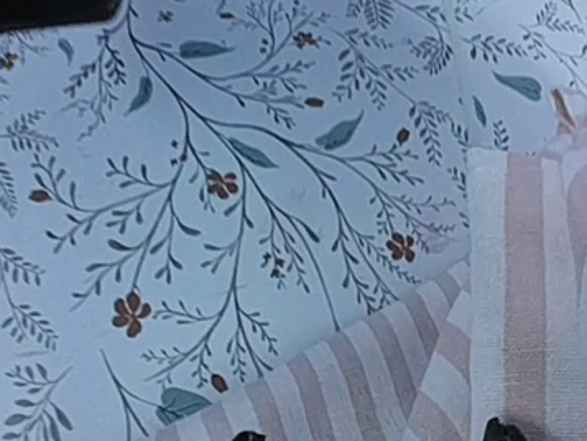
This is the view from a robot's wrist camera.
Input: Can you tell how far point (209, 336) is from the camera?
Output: approx. 9.3 inches
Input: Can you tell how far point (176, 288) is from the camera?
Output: approx. 9.6 inches
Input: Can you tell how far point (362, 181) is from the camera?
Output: approx. 10.7 inches
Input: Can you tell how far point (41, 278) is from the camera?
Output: approx. 9.6 inches
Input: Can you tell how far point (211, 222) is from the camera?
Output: approx. 10.2 inches
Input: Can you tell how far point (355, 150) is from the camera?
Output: approx. 11.1 inches
